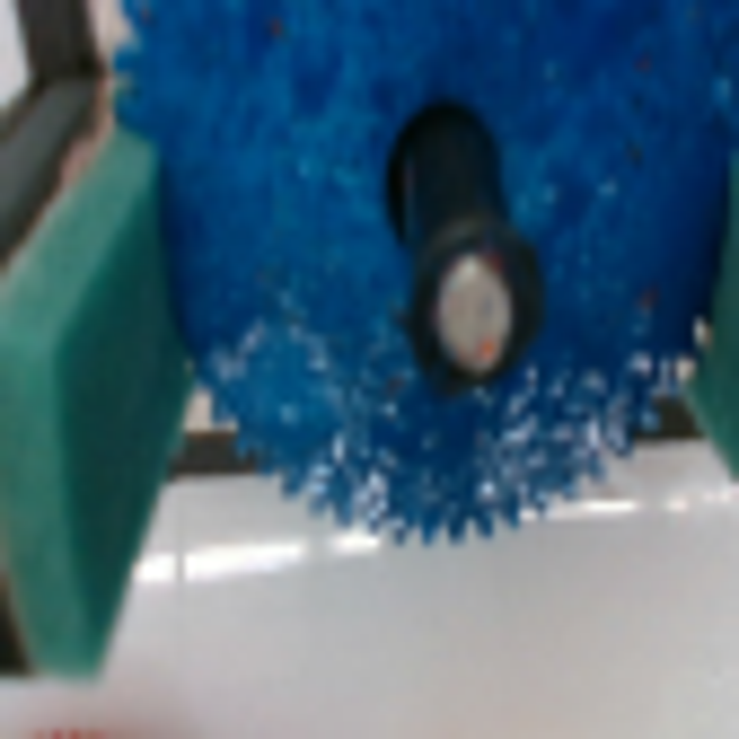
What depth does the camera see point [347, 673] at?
37.2 centimetres

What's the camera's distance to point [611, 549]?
33.7 centimetres

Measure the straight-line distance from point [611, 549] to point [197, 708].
27.2 centimetres

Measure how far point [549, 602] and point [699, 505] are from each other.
9.9 centimetres

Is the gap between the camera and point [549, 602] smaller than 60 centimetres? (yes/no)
yes

